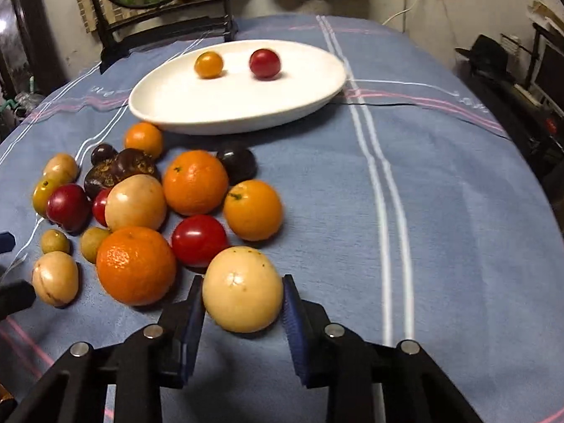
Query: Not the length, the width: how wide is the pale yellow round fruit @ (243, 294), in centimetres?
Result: 3.5cm.
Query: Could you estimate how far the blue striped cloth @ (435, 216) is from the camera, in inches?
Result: 5.6in.
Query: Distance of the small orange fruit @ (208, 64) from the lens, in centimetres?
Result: 29.4cm.
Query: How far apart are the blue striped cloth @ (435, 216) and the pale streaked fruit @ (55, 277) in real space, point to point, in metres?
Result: 0.258m.
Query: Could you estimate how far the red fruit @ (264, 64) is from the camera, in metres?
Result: 0.266m.
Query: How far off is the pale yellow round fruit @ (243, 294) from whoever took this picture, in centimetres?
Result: 10.1cm.
